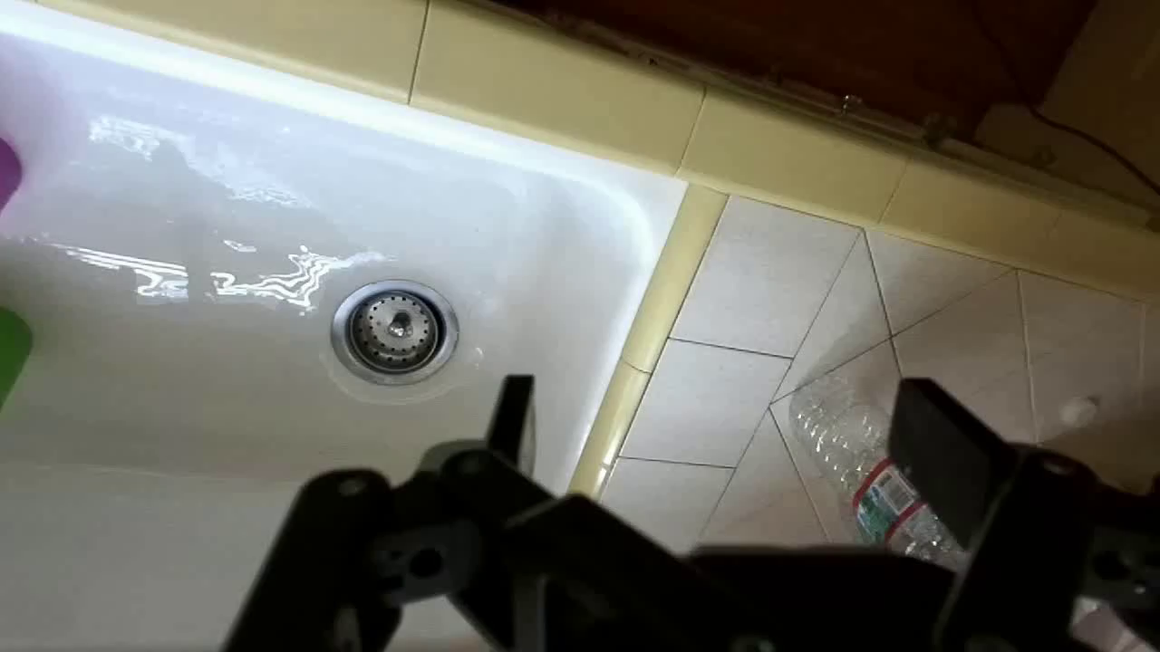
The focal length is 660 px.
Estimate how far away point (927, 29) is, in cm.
141.3
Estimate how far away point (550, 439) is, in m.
0.57
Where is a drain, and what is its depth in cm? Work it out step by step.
Position in the image: (392, 327)
Endpoints: (332, 332), (457, 332)
Span in pixels = 457 - 332 = 125 px
True span ≈ 11.1 cm
Distance = focal length × true span / span in pixels = 660 × 11.1 / 125 = 58.6 cm
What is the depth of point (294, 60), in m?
0.32
